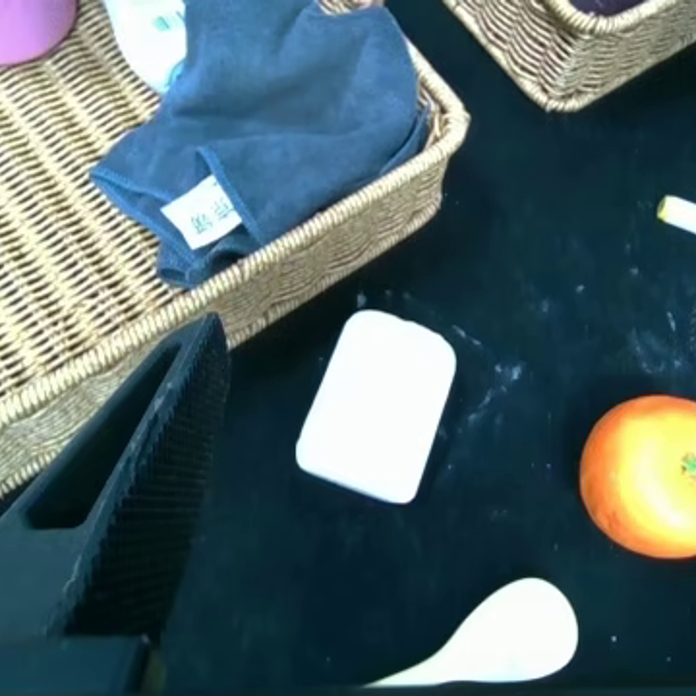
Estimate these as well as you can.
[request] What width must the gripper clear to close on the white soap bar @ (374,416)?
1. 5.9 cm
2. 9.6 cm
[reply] 1
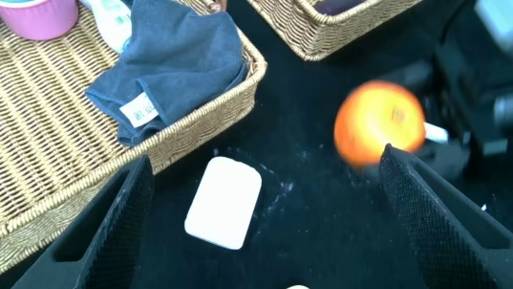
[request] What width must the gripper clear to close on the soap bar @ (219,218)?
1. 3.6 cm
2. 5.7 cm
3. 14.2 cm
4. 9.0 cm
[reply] 2
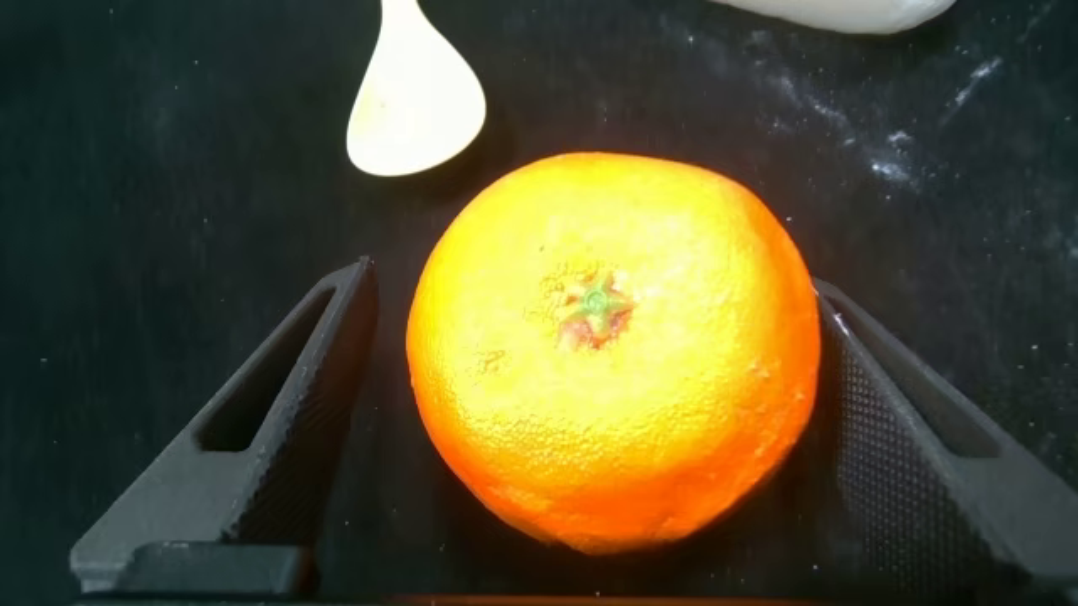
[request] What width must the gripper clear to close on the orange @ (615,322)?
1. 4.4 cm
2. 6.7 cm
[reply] 2
